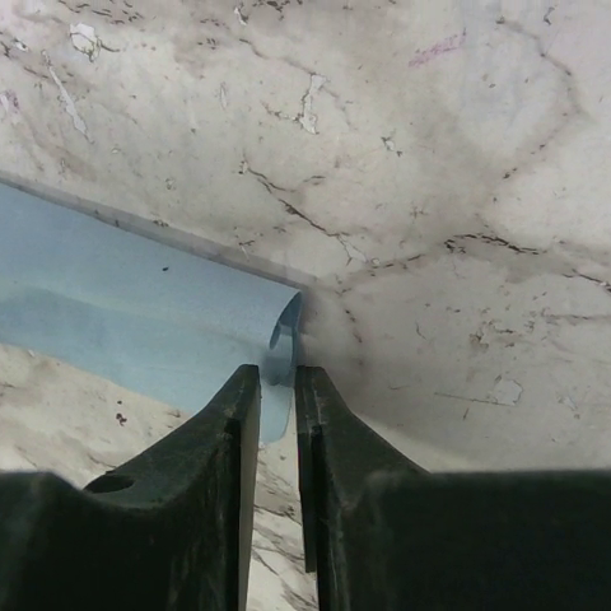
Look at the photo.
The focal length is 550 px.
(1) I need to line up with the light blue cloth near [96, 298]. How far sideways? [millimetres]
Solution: left by 54
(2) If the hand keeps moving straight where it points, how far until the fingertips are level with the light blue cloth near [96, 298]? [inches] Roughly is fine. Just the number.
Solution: 1
